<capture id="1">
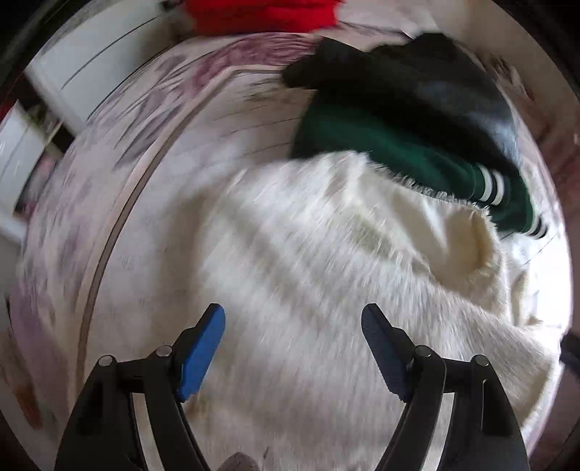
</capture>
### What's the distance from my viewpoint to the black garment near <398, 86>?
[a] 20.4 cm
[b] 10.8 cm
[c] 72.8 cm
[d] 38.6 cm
a

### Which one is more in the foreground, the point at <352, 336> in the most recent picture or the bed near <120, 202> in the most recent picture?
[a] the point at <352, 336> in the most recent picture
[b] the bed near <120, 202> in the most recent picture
a

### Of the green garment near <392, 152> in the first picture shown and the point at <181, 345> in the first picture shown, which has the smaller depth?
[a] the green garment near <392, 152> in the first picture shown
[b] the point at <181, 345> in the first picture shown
b

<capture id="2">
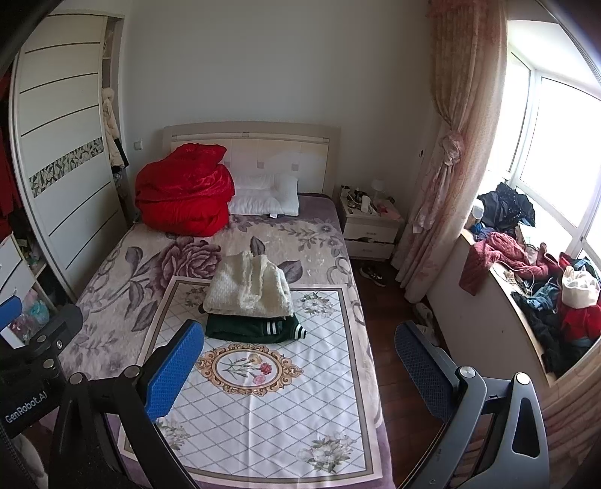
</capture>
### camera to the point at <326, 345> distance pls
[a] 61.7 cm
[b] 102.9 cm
b

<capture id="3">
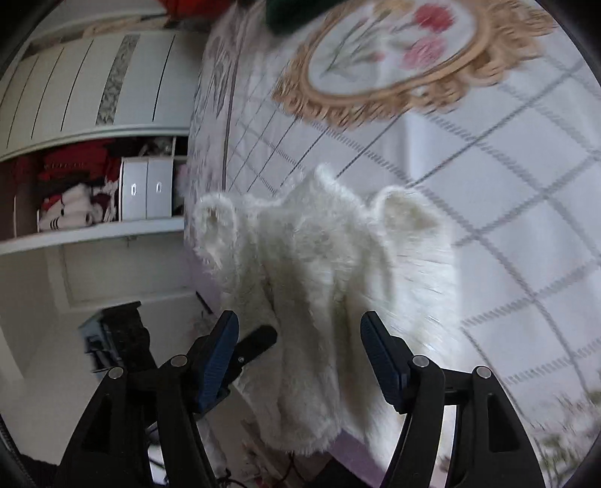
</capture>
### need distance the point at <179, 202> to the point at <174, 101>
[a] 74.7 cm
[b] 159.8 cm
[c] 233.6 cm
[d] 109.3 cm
a

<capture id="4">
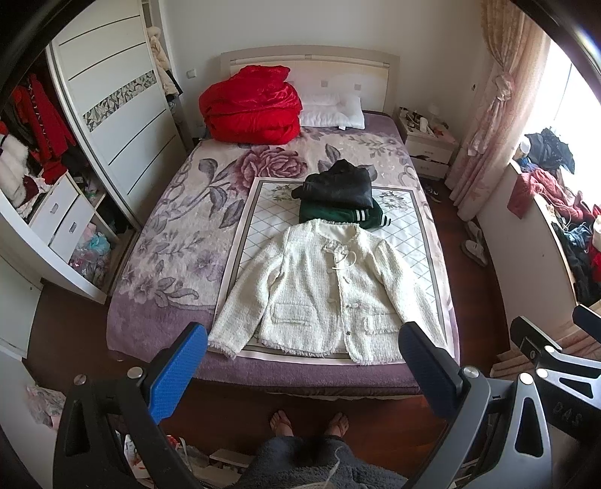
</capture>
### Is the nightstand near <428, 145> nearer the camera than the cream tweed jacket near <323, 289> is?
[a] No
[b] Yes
a

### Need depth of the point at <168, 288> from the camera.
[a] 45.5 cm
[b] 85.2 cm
b

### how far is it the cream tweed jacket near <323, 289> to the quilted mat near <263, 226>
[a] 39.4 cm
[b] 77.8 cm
a

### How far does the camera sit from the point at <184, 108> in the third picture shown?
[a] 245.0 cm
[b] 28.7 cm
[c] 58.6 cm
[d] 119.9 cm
d

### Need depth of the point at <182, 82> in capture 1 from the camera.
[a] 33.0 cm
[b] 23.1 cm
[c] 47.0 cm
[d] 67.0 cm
c

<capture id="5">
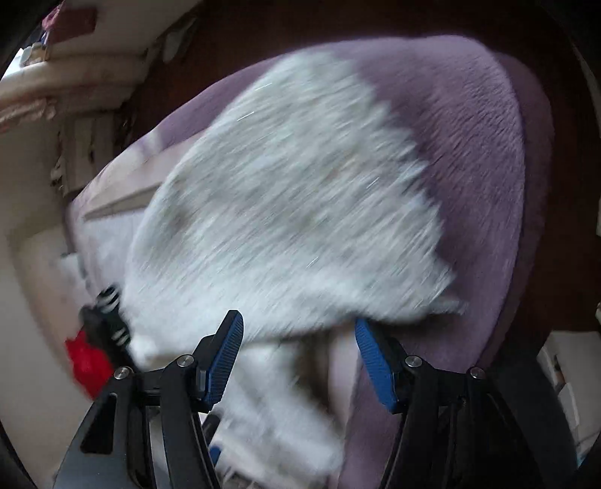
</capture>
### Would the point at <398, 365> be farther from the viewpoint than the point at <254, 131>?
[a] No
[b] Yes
a

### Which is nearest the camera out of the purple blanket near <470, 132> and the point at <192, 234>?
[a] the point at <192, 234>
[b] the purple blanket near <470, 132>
b

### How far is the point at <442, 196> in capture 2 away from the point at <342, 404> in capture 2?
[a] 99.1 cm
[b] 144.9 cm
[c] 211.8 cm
b

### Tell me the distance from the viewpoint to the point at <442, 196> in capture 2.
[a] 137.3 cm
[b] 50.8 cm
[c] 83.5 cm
a

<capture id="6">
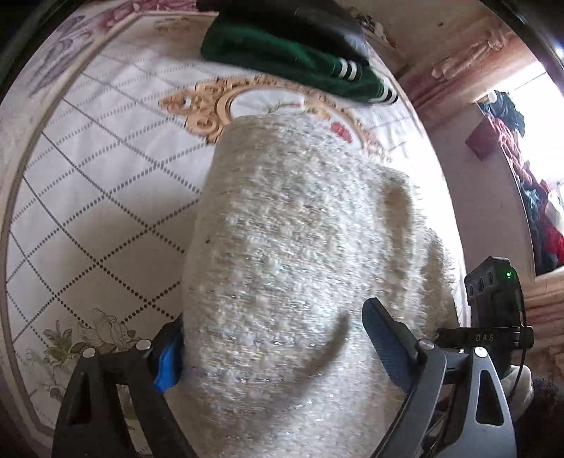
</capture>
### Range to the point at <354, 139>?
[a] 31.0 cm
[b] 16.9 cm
a

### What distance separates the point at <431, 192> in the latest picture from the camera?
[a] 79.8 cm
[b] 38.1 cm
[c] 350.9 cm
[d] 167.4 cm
b

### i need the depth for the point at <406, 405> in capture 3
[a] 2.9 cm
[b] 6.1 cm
b

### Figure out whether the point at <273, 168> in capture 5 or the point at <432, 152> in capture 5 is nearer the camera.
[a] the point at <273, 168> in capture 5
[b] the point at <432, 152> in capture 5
b

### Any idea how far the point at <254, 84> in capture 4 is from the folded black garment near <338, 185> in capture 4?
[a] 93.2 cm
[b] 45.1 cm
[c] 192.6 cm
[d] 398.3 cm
a

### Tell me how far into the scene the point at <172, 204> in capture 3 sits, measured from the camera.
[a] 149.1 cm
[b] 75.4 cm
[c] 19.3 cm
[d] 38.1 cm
a

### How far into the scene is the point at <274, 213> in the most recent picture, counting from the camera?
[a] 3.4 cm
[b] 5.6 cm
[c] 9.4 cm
c

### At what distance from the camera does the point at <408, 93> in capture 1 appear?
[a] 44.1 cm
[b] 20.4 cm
b

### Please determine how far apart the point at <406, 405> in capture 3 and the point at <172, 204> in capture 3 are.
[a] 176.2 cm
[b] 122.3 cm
a

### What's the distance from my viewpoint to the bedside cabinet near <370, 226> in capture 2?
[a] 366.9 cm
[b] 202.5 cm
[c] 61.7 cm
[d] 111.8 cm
b

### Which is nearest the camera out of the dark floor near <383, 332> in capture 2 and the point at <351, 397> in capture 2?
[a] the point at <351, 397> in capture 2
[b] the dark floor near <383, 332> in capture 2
a

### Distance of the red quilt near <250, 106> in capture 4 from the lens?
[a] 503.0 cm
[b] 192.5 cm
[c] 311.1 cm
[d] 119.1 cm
d

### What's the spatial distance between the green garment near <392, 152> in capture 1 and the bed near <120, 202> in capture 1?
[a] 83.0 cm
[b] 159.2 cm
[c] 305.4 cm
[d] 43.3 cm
d

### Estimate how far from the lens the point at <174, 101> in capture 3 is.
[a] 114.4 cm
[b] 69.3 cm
a

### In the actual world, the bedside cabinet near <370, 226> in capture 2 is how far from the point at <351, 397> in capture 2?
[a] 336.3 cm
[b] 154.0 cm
b

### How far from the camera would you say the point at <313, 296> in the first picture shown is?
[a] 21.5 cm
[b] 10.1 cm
a

